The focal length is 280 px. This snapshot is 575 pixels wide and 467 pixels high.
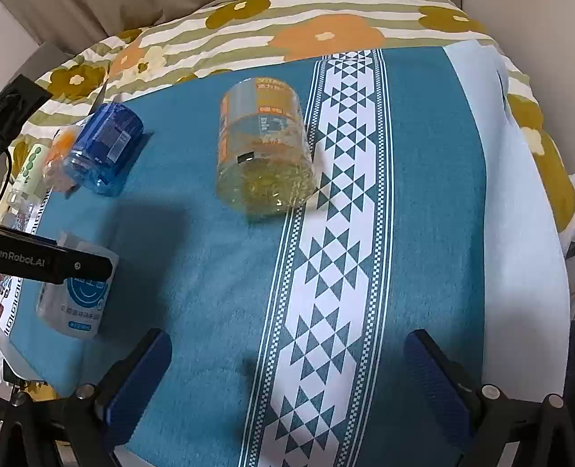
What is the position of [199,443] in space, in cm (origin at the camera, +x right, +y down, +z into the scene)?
(-5.8, 13.7, 13.5)

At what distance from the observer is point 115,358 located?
17.3 centimetres

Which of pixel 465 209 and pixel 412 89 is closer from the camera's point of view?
pixel 465 209

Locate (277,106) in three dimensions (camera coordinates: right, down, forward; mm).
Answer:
(-6, -77, 154)

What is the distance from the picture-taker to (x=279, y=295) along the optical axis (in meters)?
0.163

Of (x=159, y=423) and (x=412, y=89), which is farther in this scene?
(x=412, y=89)

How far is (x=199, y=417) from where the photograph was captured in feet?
0.469

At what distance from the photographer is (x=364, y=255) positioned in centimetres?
15.9

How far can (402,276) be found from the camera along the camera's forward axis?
5.84 inches

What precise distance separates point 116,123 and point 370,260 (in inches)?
10.35

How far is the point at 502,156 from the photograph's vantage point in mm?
113

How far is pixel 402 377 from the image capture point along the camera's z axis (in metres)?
0.126

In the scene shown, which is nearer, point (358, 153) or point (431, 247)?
point (431, 247)

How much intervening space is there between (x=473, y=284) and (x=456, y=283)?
1.1 centimetres

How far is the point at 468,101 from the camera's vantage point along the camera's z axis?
0.181 metres

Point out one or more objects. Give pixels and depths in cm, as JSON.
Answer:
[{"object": "cup", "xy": [75, 303], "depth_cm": 15.4}, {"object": "flowered cover", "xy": [285, 23], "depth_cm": 63.1}]

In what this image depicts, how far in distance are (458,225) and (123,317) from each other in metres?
0.252

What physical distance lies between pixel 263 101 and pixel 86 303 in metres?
0.190
